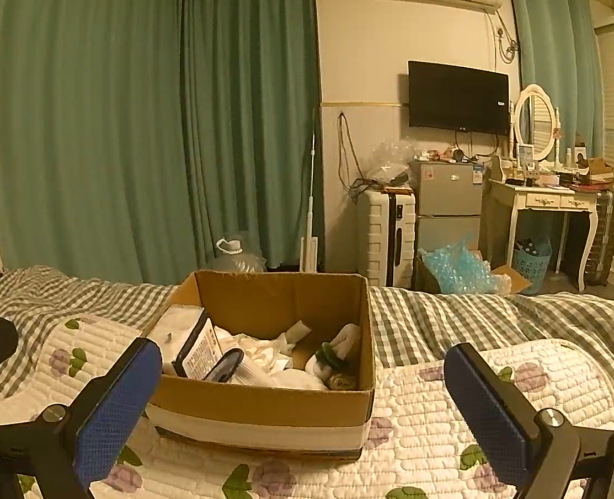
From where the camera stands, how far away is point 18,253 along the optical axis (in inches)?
31.12

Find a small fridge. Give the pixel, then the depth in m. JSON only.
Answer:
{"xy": [451, 199], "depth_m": 1.718}

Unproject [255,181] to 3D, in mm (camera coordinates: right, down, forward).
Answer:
(-338, -446, 2183)

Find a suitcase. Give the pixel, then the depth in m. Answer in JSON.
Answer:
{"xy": [388, 235], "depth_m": 1.766}

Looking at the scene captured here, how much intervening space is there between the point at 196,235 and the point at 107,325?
1.87 m

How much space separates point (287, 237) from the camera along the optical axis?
229.2cm

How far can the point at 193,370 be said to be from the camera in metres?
0.27

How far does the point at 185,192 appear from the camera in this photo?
2089mm

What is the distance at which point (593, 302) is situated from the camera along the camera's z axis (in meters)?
0.35

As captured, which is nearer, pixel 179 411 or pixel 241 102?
pixel 179 411

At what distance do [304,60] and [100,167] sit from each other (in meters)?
1.42

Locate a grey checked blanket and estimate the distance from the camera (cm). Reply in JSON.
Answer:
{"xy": [553, 321], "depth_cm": 38.4}

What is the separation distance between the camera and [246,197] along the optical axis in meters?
2.19

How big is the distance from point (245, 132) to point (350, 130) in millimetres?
668

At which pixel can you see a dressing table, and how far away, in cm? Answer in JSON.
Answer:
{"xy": [550, 205], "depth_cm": 162.8}

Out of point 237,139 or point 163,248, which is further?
point 237,139

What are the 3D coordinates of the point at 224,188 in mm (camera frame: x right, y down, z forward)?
(-543, -404, 2186)

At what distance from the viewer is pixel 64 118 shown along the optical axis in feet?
3.11

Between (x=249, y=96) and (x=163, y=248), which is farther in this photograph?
(x=249, y=96)

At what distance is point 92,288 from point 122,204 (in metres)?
0.94

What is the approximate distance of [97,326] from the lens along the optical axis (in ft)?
1.36
